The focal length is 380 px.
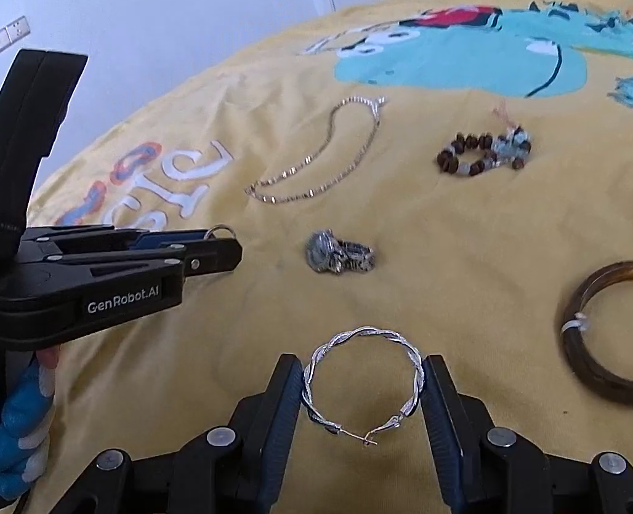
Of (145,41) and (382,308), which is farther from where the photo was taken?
(145,41)

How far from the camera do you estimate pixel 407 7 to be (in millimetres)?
752

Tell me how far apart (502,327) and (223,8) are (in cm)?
199.0

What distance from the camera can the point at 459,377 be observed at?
139mm

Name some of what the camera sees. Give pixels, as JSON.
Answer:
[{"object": "twisted silver hoop earring", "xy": [365, 333]}]

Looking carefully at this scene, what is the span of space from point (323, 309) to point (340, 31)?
69.2 centimetres

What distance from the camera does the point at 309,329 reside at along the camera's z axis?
180mm

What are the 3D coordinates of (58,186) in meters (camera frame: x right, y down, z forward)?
(-0.457, -0.124, 0.546)

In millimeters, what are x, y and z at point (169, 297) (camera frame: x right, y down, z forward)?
(-56, 15, 137)

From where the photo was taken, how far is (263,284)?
0.21m

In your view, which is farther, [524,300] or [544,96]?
[544,96]

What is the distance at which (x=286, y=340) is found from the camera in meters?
0.18

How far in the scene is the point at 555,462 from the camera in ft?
0.21

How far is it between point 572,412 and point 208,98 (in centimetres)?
57.2

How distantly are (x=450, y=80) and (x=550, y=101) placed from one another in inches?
4.30

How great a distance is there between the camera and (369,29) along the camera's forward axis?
630mm

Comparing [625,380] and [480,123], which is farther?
[480,123]

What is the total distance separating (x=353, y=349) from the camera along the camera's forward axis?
0.541 ft
